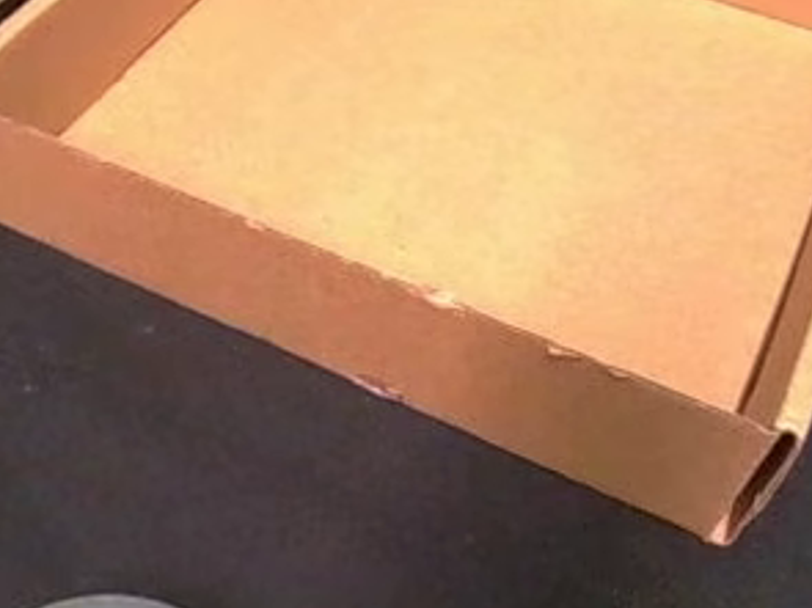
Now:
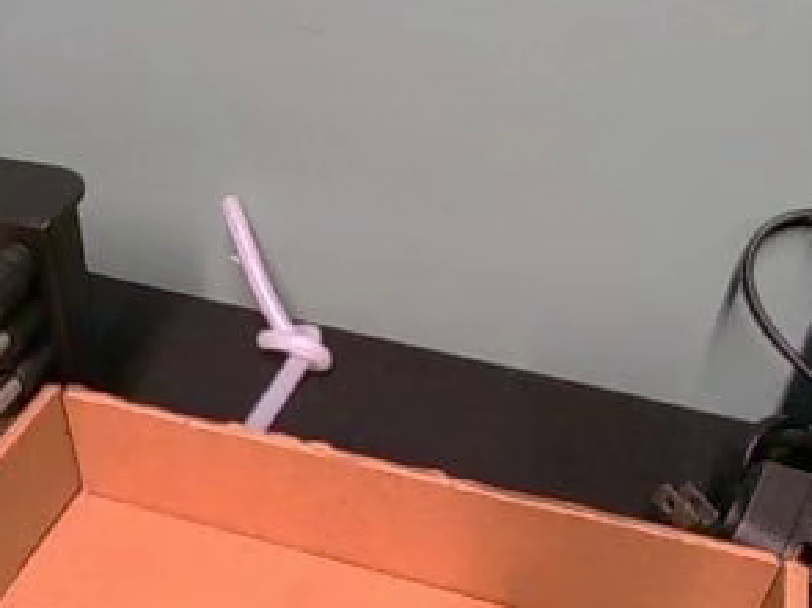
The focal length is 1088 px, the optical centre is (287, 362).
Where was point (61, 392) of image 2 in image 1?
out of view
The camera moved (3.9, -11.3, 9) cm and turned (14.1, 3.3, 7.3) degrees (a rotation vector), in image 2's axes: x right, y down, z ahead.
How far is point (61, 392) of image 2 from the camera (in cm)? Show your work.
Same point in image 1: out of view, so can't triangulate
Depth by eye ≈ 31.4 cm
